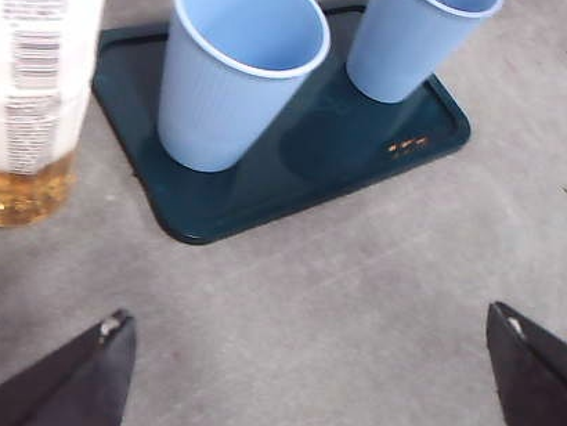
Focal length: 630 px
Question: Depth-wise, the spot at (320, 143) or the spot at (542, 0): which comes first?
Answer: the spot at (320, 143)

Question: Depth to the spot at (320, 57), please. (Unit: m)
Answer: 0.322 meters

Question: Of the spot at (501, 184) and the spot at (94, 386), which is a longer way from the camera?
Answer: the spot at (501, 184)

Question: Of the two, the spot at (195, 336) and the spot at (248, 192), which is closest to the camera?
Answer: the spot at (195, 336)

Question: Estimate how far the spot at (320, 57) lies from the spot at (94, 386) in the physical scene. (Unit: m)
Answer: 0.248 meters

